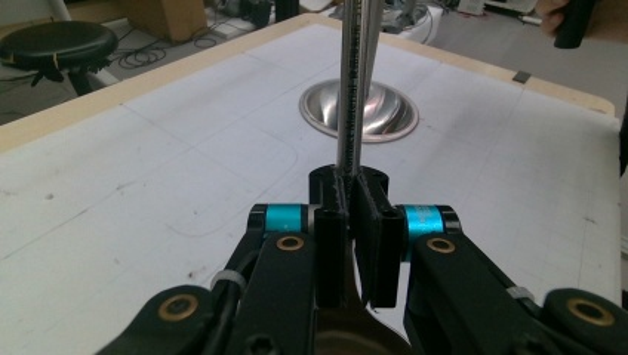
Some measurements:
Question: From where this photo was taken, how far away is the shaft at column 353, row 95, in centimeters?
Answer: around 8.8 cm

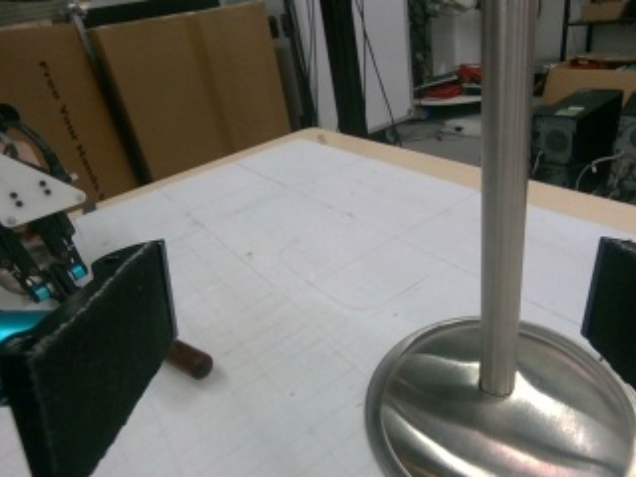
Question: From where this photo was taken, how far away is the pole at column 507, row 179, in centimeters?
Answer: around 17.3 cm

